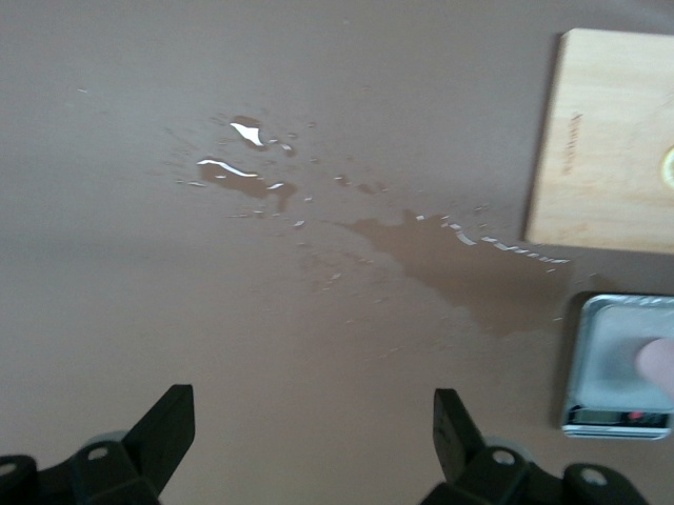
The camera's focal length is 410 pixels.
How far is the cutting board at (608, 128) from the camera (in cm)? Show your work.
Actual span ≈ 24.4 cm
Endpoints: (599, 247), (616, 31)
Span in the image = √((616 − 599)² + (247 − 31)²) = 217 px
Depth = focal length × actual span / span in the image = 410 × 24.4 / 217 = 46.1 cm
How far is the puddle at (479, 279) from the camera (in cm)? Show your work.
Actual span ≈ 26.4 cm
Endpoints: (370, 241), (559, 307)
Span in the image = √((559 − 370)² + (307 − 241)²) = 200 px
Depth = focal length × actual span / span in the image = 410 × 26.4 / 200 = 54.1 cm
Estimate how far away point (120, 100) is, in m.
0.473
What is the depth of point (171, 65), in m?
0.464
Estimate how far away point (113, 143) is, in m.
0.484
